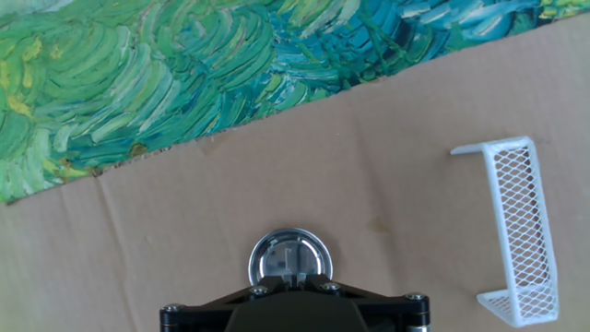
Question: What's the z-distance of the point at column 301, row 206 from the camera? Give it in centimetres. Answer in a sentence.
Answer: The point at column 301, row 206 sits about 32 cm away.

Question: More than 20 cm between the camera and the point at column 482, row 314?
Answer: yes

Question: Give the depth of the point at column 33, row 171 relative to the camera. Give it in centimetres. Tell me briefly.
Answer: Estimated at 33 cm.

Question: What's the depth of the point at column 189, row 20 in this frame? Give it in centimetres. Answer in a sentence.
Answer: It's 33 cm away.

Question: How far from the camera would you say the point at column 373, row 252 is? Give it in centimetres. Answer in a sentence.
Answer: It's roughly 32 cm from the lens.

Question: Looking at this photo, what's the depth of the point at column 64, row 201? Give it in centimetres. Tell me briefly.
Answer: Roughly 32 cm from the viewpoint.

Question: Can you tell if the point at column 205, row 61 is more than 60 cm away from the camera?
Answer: no

